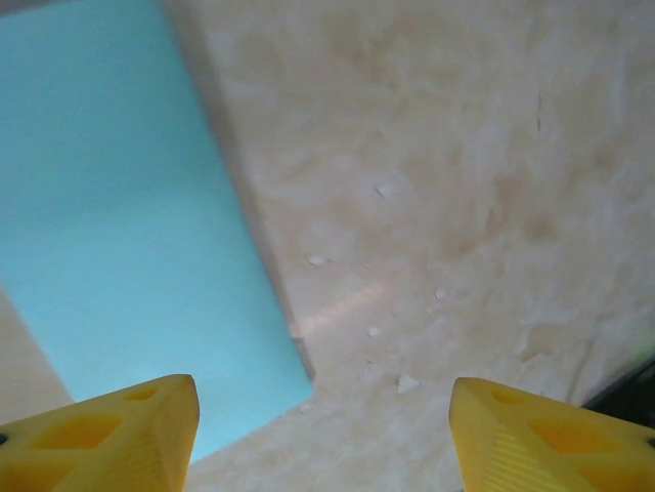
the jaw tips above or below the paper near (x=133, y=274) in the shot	below
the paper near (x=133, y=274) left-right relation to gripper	left
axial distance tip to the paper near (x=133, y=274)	82 mm
